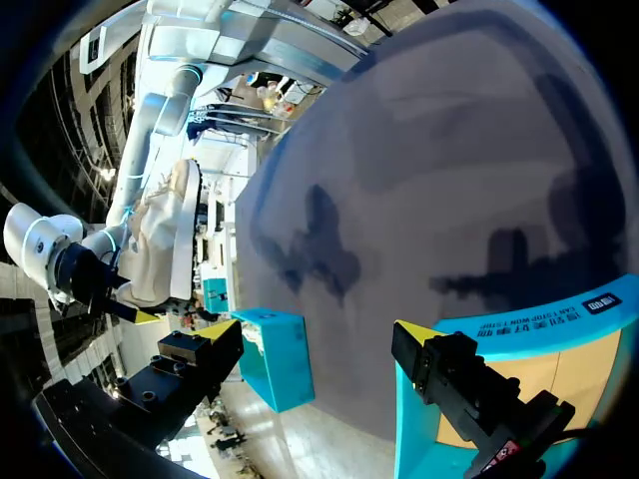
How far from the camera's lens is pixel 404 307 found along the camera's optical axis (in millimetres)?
344

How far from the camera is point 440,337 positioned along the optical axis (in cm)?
7.5

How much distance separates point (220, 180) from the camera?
13.689 ft

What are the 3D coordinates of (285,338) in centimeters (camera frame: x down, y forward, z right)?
(26.6, 55.0, -9.2)

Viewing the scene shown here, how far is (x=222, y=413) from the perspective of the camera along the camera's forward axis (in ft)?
19.814

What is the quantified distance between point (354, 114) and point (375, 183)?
0.198m

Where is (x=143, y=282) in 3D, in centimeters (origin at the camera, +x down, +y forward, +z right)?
(5.0, 20.2, -22.8)

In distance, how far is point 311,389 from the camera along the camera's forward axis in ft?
1.814

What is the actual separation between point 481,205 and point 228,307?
1.729 m

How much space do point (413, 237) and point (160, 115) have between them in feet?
2.334

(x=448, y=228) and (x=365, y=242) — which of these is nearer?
(x=448, y=228)

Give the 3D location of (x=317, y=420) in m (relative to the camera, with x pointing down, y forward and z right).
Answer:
(2.066, 1.838, -0.009)

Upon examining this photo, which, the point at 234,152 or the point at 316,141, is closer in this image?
the point at 316,141

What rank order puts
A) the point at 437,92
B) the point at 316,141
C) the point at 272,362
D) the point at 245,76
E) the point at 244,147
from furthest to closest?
the point at 244,147 → the point at 245,76 → the point at 316,141 → the point at 272,362 → the point at 437,92

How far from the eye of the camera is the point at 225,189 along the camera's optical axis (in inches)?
160.14

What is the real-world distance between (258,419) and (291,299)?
5035 mm

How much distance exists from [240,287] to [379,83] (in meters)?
1.127

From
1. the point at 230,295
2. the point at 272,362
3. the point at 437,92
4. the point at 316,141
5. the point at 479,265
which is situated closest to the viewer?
the point at 479,265

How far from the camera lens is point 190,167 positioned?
0.295 metres

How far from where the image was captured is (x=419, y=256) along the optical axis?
0.325 meters

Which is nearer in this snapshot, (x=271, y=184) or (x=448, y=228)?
(x=448, y=228)

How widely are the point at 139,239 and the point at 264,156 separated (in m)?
2.979

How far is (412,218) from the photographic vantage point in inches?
13.23
